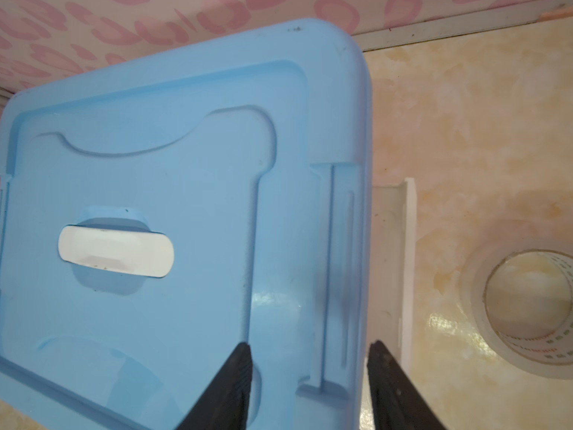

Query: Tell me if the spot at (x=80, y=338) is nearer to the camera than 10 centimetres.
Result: no
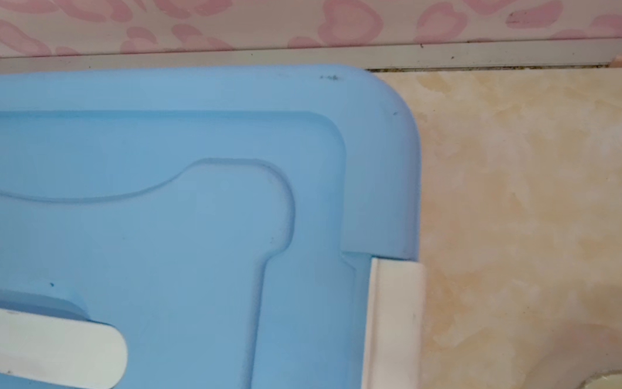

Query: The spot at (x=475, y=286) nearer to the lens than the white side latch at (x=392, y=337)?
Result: no
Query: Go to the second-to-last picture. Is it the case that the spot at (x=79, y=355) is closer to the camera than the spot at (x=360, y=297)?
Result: no
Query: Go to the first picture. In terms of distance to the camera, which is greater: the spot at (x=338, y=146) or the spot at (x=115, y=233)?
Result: the spot at (x=115, y=233)
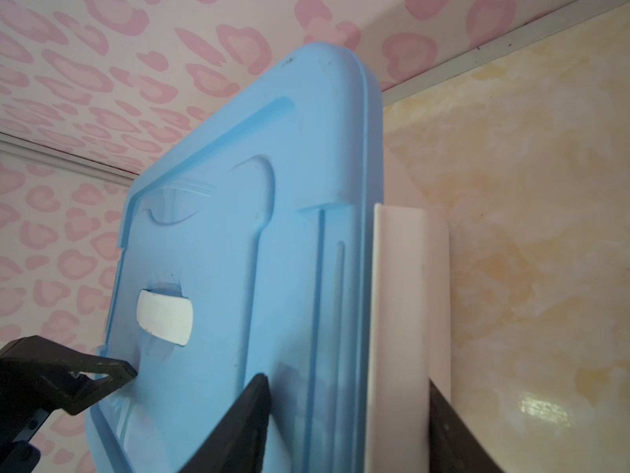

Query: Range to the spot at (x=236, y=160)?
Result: about 14.9 centimetres
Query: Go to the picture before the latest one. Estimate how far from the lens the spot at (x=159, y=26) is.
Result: about 39.9 centimetres
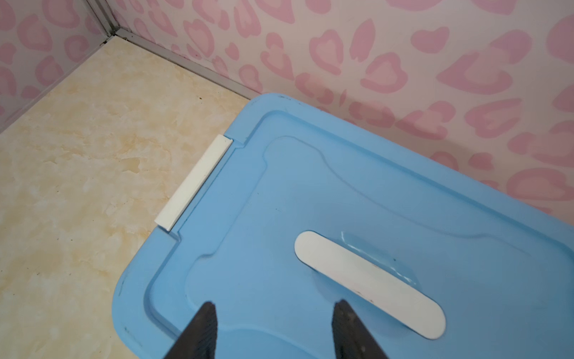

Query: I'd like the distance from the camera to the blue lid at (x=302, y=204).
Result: about 20.6 centimetres
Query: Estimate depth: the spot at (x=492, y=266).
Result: about 19.4 centimetres
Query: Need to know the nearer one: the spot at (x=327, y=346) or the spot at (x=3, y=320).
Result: the spot at (x=327, y=346)
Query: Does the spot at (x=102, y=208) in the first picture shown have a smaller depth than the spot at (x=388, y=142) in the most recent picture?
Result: yes
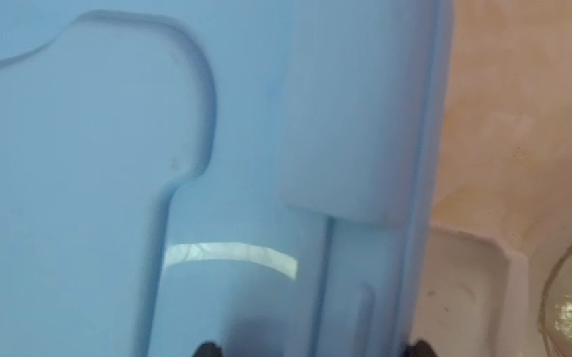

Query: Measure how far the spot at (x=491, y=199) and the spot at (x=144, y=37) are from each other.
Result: about 19.8 centimetres
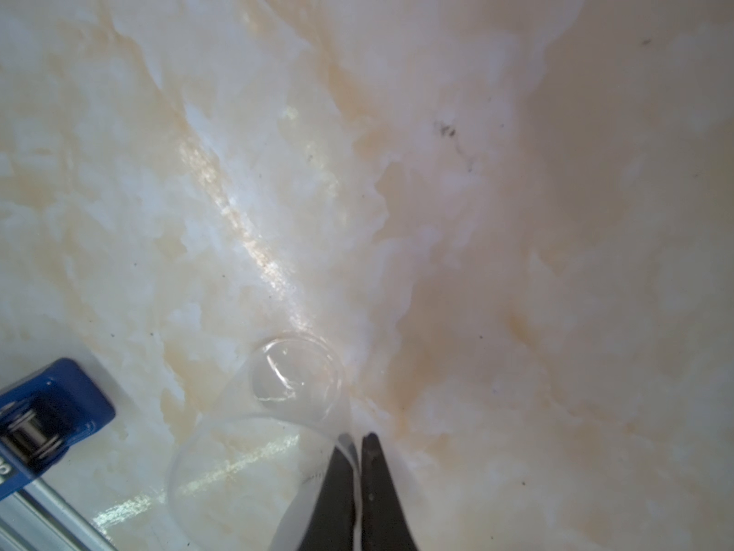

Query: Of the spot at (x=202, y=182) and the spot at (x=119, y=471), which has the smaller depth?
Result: the spot at (x=202, y=182)
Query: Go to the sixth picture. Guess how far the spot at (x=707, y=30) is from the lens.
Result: about 8.5 centimetres
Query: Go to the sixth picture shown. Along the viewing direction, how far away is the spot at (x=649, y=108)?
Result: about 9.1 centimetres
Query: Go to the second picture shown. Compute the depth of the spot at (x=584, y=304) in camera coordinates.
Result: about 28.1 centimetres
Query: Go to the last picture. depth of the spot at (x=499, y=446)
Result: about 13.1 centimetres
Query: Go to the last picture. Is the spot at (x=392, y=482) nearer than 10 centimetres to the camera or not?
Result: yes
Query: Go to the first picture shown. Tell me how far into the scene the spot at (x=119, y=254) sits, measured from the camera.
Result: about 17.0 centimetres
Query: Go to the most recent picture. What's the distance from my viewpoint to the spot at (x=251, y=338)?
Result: about 11.9 centimetres
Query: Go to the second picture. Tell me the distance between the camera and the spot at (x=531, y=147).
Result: about 31.6 centimetres
